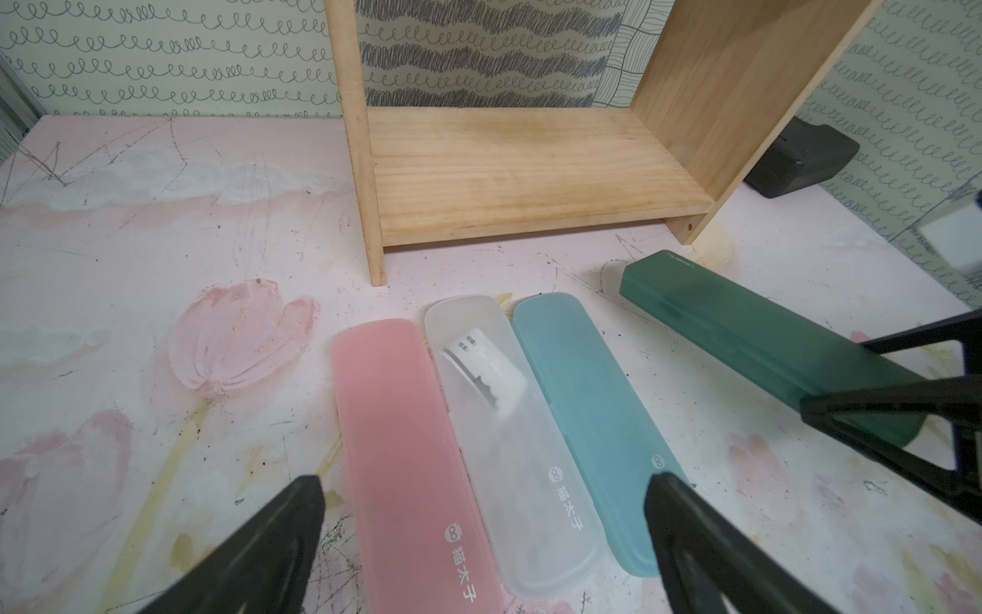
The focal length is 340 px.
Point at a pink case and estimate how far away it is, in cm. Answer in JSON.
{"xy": [427, 564], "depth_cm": 20.9}
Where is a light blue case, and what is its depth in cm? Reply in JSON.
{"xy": [615, 442], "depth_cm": 26.4}
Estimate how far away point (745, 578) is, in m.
0.063
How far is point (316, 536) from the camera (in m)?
0.093
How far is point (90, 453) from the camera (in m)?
0.230
